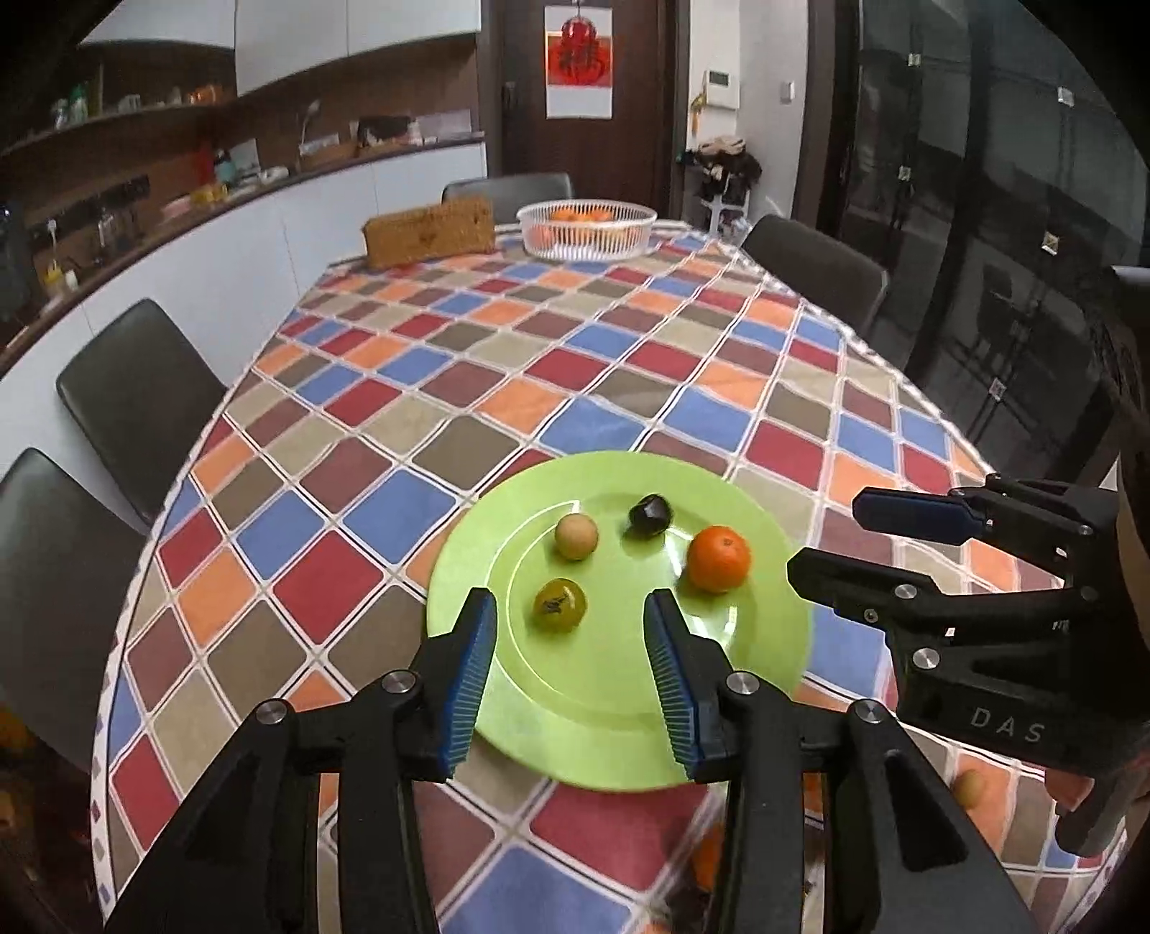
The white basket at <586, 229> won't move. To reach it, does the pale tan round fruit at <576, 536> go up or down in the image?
up
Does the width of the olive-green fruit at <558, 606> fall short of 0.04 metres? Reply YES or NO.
YES
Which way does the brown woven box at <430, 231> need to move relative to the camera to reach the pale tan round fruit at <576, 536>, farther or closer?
closer
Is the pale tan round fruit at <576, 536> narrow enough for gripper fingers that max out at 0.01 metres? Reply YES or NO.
NO
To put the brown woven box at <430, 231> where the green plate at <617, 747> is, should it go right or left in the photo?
right
